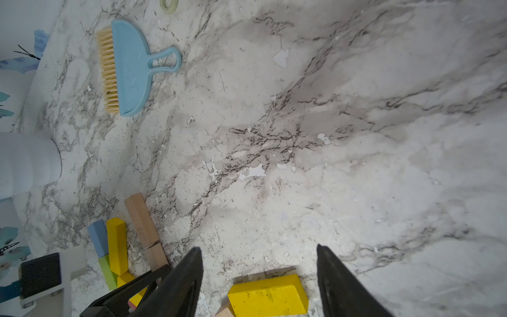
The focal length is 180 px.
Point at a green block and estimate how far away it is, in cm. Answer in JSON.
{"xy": [111, 278], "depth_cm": 32.3}
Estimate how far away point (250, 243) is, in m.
0.207
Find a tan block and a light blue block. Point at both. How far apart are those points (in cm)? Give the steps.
Tan block: pixel (134, 203), depth ~ 26.7 cm
Light blue block: pixel (97, 230), depth ~ 32.8 cm
Gap across the image ~ 12.6 cm
Depth gap = 32.8 - 26.7 = 6.1 cm
Straight-line distance = sqrt(gap across the image**2 + depth gap**2) = sqrt(12.6**2 + 6.1**2) = 14.0 cm
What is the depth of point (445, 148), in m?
0.127
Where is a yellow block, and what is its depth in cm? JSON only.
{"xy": [275, 296], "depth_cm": 18.6}
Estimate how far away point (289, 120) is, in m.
0.171
